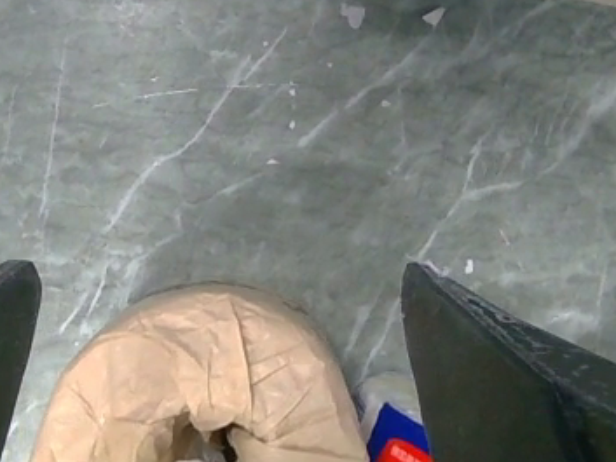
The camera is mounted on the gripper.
Range to the spot at (602, 251)? Measure in millimetres. A rough figure will do. Digits only. 346
Range to the spot at (341, 161)? Measure in millimetres. A rough figure will do. Digits only. 337
Range to the spot at (325, 300)? Measure in millimetres. A rough figure will do. Digits only. 339
Range to the spot at (205, 135)? Measure in millimetres. A rough figure will do. Digits only. 332
Range to the spot at (222, 138)? Measure in millimetres. A rough figure will do. Digits only. 332
Range to the spot at (526, 32)? Measure in millimetres. A rough figure will do. Digits only. 340
